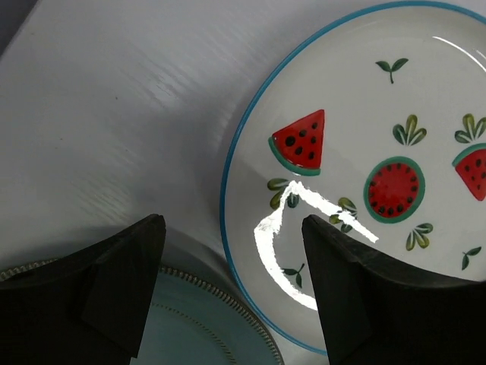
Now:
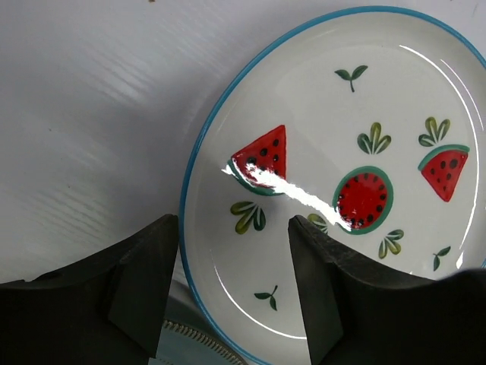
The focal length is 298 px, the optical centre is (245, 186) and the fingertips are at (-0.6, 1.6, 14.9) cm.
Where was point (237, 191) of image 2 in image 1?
[275, 167]
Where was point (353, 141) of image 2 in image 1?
[389, 131]
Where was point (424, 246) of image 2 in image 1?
[454, 244]
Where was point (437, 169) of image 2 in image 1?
[472, 166]
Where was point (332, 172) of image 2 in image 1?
[365, 159]
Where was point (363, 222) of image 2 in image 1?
[393, 211]
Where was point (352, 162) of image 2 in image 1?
[386, 151]
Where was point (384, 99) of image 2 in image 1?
[422, 93]
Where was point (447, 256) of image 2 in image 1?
[477, 257]
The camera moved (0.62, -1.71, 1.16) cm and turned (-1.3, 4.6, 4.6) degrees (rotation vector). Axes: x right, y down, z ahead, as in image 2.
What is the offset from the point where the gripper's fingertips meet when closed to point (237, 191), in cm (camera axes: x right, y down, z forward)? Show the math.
In image 1: (275, 167)
Lens distortion: small
With the camera's turn undone = (275, 167) rotated by (1.3, -4.6, -4.6) degrees = (249, 159)
Parallax in y = 159 - 191 = -32 px
Pixels from centre = 159 - 186 = -27 px
Depth = (focal length * move down - pixels from centre * move ahead) / parallax = (298 * (-1.71) - (-27) * 1.16) / (-32) = (-509.58 - (-31.32)) / (-32) = -478.26 / (-32) = 14.9 cm
Right of the camera = (x - centre x) * depth / focal length = (237 - 245) * 14.9 / 298 = -0.4 cm
Down from the camera = (y - centre y) * depth / focal length = (191 - 186) * 14.9 / 298 = 0.2 cm
Offset = (right, down, depth) - fingertips = (-0.4, 0.2, 14.9) - (-0.6, 1.6, 14.9) = (0.2, -1.4, 0.0) cm
If I closed now, would that point be between the fingertips? maybe
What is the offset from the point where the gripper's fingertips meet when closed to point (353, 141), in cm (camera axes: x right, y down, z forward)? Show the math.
In image 1: (389, 131)
Lens distortion: small
With the camera's turn undone = (389, 131) rotated by (1.3, -4.6, -4.6) degrees = (356, 116)
Parallax in y = 116 - 141 = -25 px
Pixels from centre = 116 - 186 = -70 px
Depth = (focal length * move down - pixels from centre * move ahead) / parallax = (298 * (-1.71) - (-70) * 1.16) / (-25) = (-509.58 - (-81.2)) / (-25) = -428.38 / (-25) = 17.1 cm
Right of the camera = (x - centre x) * depth / focal length = (353 - 245) * 17.1 / 298 = 6.2 cm
Down from the camera = (y - centre y) * depth / focal length = (141 - 186) * 17.1 / 298 = -2.6 cm
Offset = (right, down, depth) - fingertips = (6.2, -2.6, 17.1) - (-0.6, 1.6, 14.9) = (6.8, -4.2, 2.2) cm
If I closed now, would that point be between the fingertips? no
